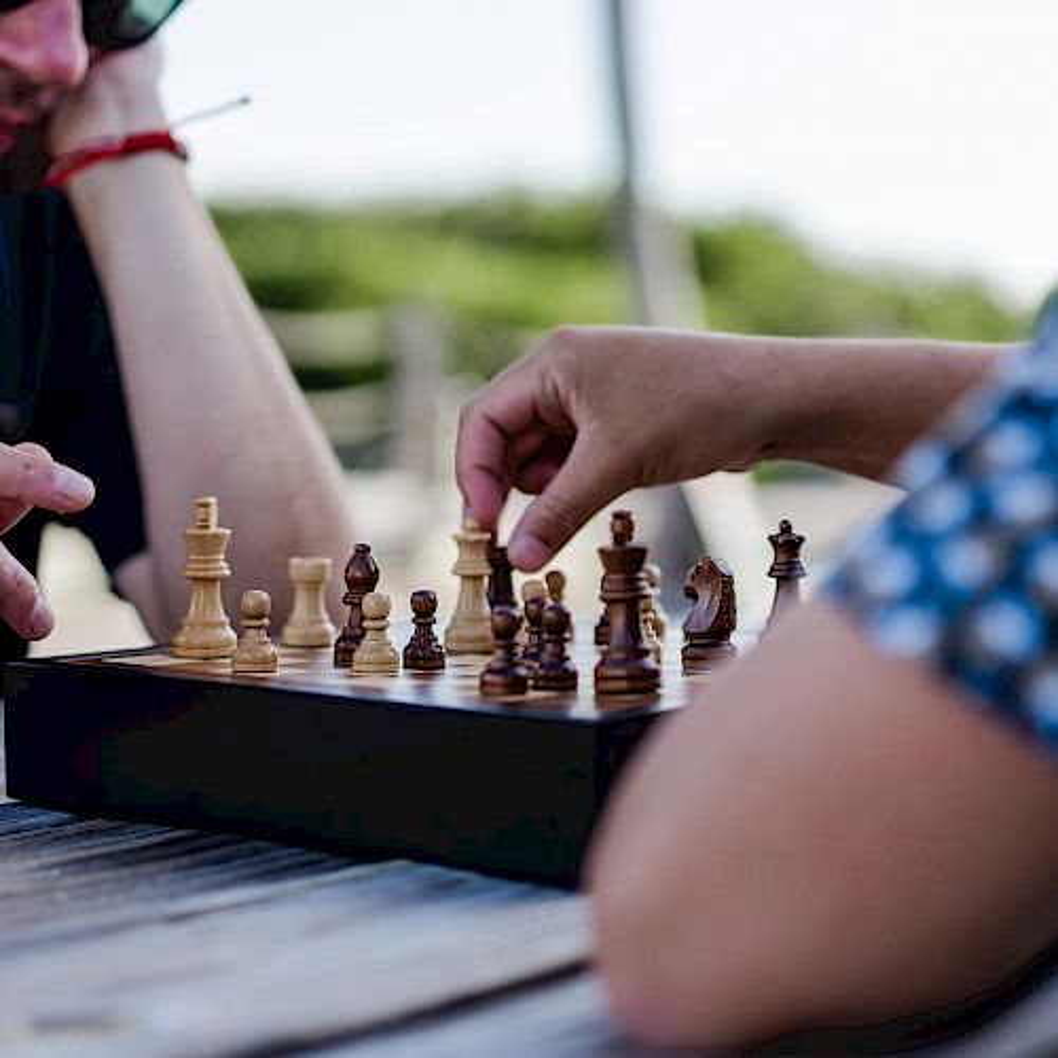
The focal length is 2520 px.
- If you stretched a string from the surface at [1035, 475] straight to the red bracelet seen at [111, 153], how long would it be (cm)?
- I'd say 77.3 centimeters.
- Estimate the distance between the camera and the red bracelet seen at [111, 153]. I need it in cm.
- Roughly 127.4 centimeters from the viewpoint.
- Compared to the surface at [1035, 475], how much farther from the lens is the chess piece seen at [625, 614] (cm)?
- Around 22.0 centimeters deeper.
